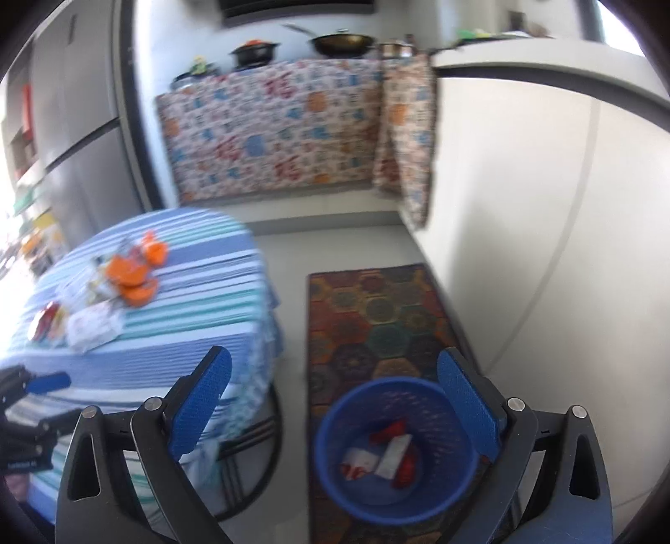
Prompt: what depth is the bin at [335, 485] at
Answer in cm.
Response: 27.4 centimetres

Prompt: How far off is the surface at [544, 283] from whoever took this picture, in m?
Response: 0.326 metres

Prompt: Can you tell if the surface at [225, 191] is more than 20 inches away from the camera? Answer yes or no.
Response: yes

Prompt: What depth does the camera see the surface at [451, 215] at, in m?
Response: 0.663 metres

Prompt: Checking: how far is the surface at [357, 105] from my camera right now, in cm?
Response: 83.8 centimetres

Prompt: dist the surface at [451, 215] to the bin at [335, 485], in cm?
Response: 69.0 centimetres

